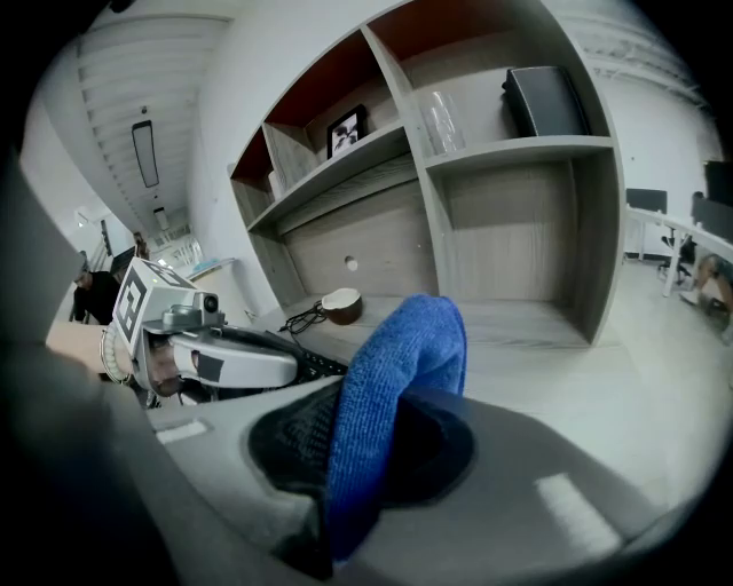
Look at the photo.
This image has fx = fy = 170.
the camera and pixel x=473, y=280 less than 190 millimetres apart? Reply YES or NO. NO
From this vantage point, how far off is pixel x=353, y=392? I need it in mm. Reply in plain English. I'd estimate 71 millimetres.
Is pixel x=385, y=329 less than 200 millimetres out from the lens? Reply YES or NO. YES
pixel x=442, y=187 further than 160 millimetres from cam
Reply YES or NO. YES
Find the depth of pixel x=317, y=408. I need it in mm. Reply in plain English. Somewhere near 69 millimetres.
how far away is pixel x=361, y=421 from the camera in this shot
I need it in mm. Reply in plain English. About 67 millimetres.
